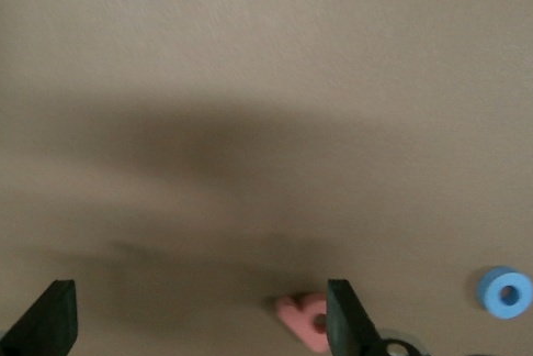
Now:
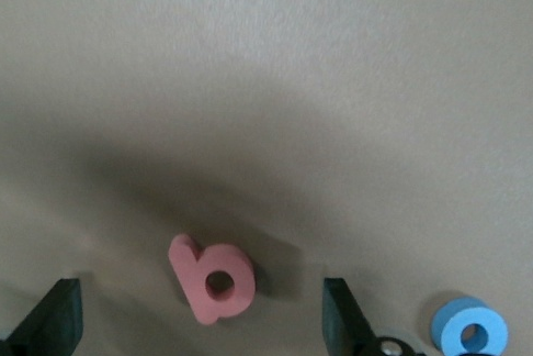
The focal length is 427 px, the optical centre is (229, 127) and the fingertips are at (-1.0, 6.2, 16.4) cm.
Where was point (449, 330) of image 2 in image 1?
[490, 294]
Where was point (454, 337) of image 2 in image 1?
[495, 296]
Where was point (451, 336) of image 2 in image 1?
[493, 298]
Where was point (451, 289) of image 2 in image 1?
[488, 257]
